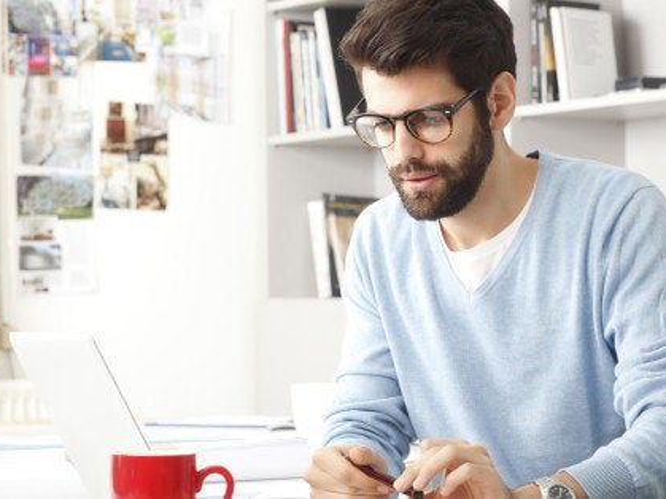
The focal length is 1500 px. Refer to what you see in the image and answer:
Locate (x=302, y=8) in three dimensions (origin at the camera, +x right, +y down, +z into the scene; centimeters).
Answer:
(-8, -65, 404)

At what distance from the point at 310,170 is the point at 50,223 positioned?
768 mm

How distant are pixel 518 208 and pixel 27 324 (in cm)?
208

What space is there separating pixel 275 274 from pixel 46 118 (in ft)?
2.50

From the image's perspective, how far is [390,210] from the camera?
198cm

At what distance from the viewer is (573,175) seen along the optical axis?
1.82 m

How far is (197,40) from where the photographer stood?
13.2 feet

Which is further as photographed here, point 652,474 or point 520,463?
point 520,463

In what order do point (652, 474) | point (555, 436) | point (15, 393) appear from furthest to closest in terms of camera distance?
point (15, 393) > point (555, 436) > point (652, 474)

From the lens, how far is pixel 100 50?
3836 mm

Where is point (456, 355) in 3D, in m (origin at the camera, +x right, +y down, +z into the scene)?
(0.15, 0.13, 1.86)

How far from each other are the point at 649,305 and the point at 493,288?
0.24 meters

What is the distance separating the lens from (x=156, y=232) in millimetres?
3952

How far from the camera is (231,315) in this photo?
4131 mm

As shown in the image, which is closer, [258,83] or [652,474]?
[652,474]

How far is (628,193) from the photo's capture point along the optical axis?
5.72ft

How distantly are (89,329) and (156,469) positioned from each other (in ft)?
8.49

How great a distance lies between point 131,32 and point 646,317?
2518 millimetres

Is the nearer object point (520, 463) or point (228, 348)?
point (520, 463)

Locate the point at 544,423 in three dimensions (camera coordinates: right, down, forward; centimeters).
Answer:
(25, 21, 178)

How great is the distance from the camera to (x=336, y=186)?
4.17 meters

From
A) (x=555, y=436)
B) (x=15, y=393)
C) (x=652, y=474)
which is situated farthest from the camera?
(x=15, y=393)

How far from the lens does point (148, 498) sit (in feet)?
4.18
